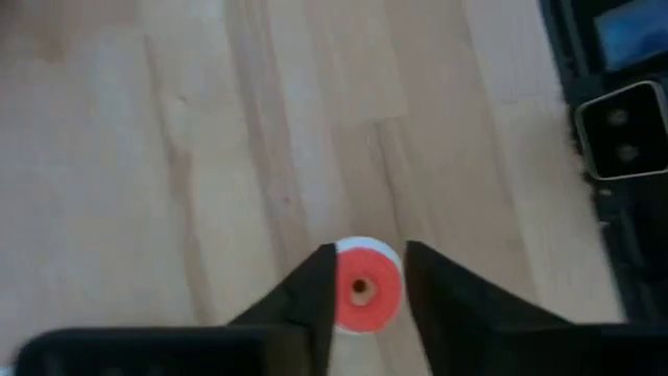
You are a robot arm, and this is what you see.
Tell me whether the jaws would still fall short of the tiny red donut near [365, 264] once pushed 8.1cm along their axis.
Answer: No.
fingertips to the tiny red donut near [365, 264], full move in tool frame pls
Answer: 0.4cm right, then 3.6cm down, then 4.9cm forward.
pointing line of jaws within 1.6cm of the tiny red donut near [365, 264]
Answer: No.
